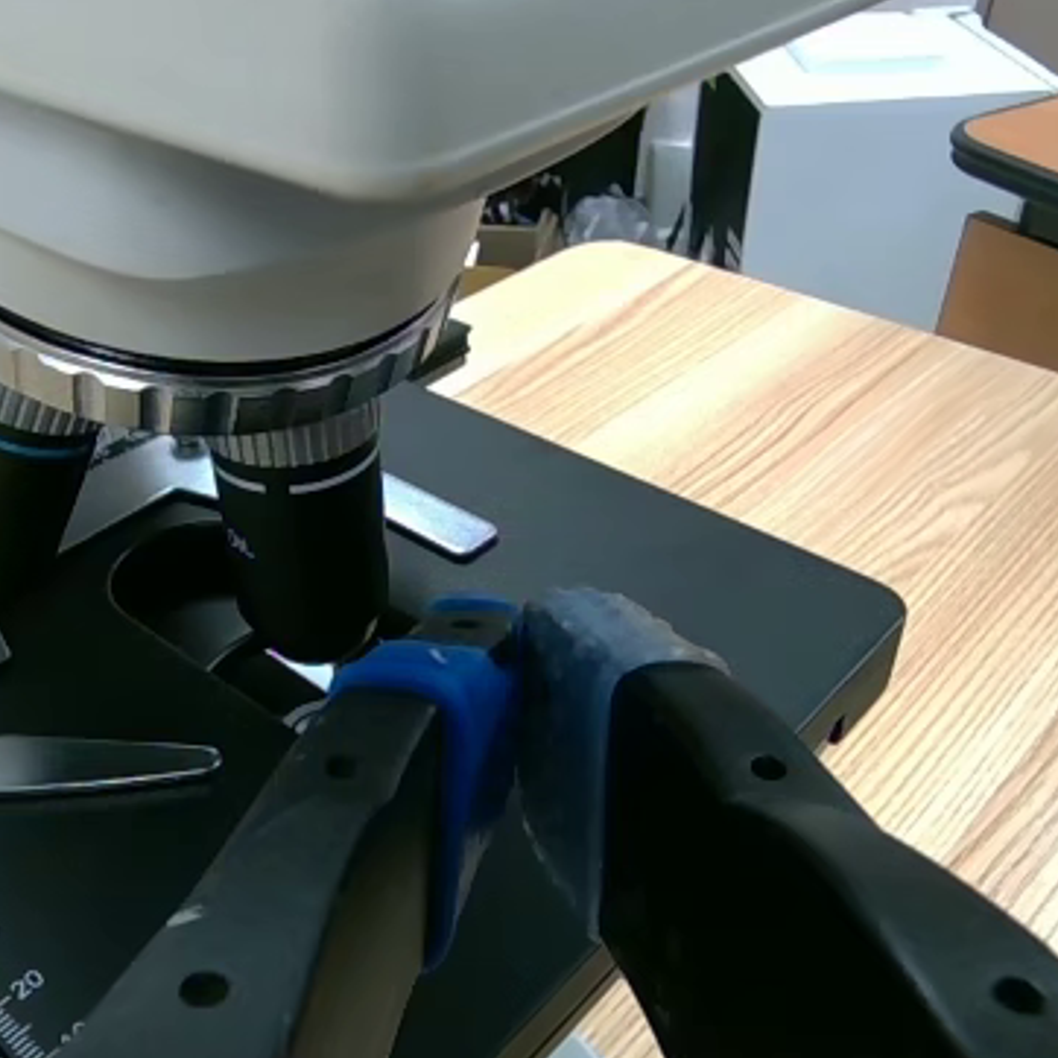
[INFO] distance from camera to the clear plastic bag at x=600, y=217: 242 cm
